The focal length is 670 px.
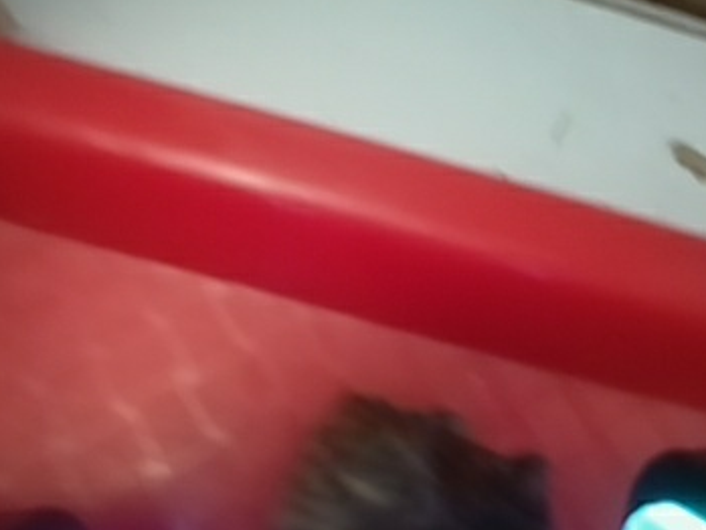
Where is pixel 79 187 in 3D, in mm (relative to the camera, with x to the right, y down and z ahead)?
(-33, -10, 82)

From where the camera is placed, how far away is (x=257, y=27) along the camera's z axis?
10.9 cm

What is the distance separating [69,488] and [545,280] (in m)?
0.063

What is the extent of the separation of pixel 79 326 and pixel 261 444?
0.028 meters

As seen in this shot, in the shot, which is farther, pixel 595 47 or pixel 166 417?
pixel 595 47

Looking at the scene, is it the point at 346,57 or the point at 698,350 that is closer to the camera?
the point at 698,350

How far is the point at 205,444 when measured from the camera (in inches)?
3.31

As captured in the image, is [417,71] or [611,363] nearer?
[611,363]

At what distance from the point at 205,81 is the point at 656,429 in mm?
85

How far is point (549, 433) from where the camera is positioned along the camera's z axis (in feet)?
0.287

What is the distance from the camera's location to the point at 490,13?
11.3cm

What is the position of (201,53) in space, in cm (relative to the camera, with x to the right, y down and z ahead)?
(-2.4, -3.4, 10.7)

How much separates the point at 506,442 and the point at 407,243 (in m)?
0.031

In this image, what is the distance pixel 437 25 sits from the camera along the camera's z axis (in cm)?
11.2

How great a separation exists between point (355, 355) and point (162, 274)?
0.028m

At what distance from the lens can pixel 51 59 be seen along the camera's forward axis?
3.12 inches

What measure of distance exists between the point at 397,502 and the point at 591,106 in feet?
0.253

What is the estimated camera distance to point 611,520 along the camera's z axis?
0.085m

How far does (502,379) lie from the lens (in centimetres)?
8.9

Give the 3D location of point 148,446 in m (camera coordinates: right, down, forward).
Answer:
(-0.026, 0.023, 0.083)

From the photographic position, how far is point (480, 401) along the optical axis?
8.8 cm
